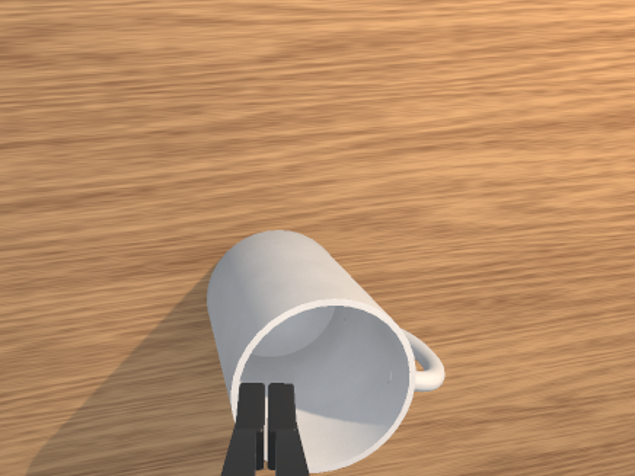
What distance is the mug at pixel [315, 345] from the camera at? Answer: Around 37.0 cm.
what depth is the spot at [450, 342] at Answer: Roughly 40.8 cm from the viewpoint.
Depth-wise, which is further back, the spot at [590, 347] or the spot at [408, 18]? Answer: I think the spot at [590, 347].
